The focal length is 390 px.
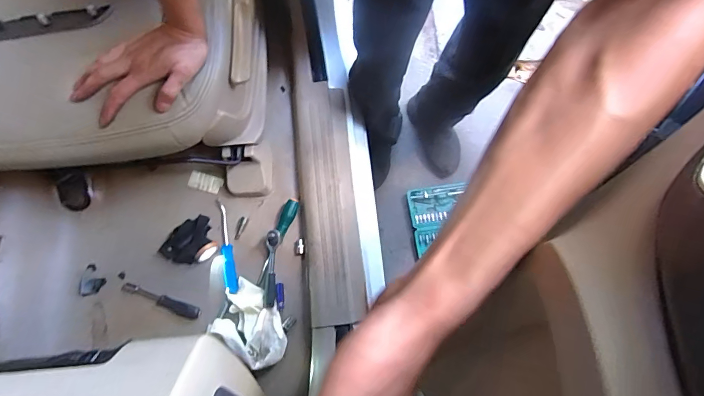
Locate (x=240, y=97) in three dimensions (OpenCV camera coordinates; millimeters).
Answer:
(-218, -197, 754)

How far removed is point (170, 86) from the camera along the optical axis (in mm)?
535

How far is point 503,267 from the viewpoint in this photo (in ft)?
0.74

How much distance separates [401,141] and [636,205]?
113.8 cm

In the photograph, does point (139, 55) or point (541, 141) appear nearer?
point (541, 141)

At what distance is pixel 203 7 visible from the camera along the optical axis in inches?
22.59

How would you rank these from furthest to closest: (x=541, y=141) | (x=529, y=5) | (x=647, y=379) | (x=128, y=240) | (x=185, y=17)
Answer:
(x=128, y=240) > (x=529, y=5) > (x=185, y=17) > (x=541, y=141) > (x=647, y=379)

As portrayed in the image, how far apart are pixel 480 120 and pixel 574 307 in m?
1.20

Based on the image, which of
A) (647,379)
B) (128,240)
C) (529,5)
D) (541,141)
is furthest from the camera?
(128,240)

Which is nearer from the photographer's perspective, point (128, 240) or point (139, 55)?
point (139, 55)

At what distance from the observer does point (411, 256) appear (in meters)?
1.20

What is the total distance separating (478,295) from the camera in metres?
0.22

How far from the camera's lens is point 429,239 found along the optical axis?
1.20 m

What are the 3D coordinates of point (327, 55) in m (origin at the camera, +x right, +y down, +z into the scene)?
(-0.058, -0.327, 0.888)

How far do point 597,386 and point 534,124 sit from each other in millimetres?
171

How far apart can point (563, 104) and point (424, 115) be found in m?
1.09

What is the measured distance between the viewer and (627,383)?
0.11 meters

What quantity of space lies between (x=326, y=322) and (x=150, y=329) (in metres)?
0.35

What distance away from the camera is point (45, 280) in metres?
0.76

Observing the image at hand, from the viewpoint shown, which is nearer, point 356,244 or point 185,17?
point 185,17

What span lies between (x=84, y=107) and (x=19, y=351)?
0.47 metres

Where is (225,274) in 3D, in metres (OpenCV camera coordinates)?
(-0.260, 0.158, 0.795)

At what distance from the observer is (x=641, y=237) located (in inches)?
6.62
